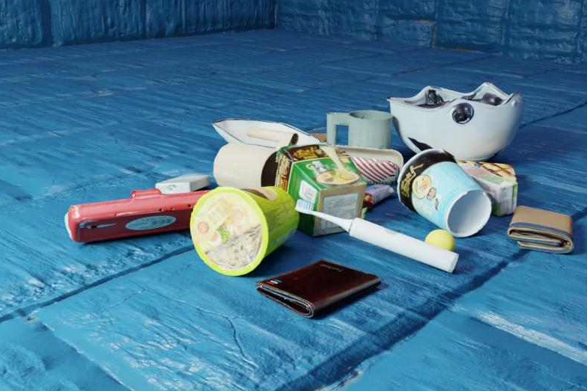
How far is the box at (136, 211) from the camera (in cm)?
96.6
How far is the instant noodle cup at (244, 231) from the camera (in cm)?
89.6
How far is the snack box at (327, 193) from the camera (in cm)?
100.9
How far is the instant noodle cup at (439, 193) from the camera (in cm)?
102.2
